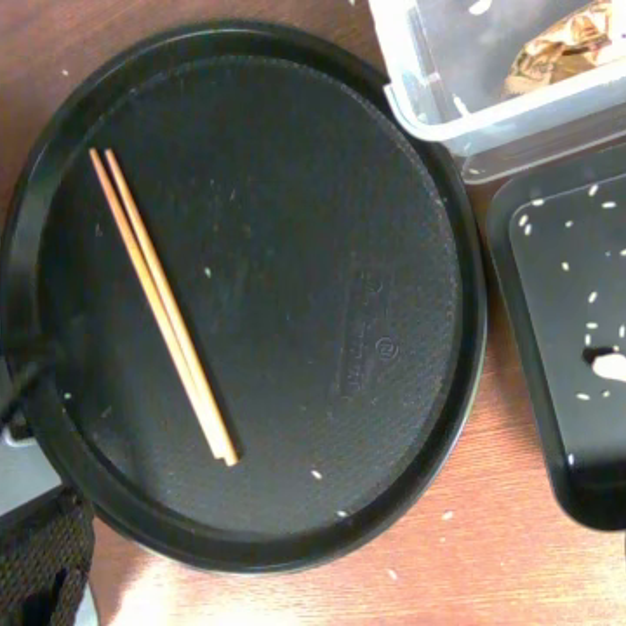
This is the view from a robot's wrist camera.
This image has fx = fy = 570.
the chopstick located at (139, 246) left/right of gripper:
left
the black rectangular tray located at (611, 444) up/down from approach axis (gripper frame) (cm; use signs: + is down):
+12.8
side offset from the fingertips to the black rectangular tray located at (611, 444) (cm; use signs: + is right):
+14.2
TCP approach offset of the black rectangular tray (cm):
18.6
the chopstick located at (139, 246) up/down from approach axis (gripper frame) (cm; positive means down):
+5.3
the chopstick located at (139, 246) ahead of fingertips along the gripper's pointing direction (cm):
31.3
